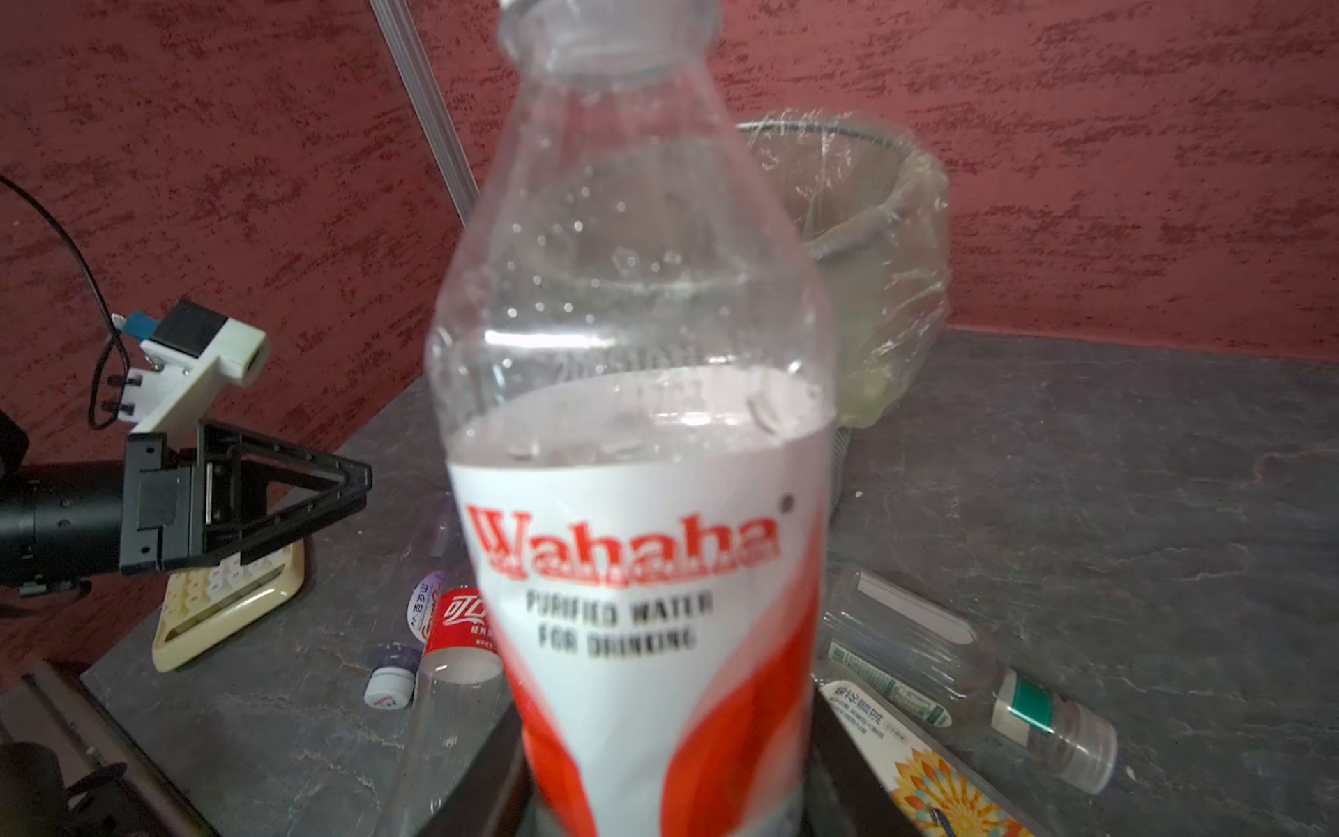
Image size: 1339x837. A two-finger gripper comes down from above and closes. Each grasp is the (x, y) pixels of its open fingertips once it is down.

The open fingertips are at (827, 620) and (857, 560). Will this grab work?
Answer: No

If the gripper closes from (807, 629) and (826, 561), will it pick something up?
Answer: No

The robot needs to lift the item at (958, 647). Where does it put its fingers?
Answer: [[861, 566], [954, 672]]

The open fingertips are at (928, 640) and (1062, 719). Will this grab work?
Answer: No

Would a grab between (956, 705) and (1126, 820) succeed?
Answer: Yes

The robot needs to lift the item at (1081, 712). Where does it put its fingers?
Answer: [[967, 691], [1121, 778]]

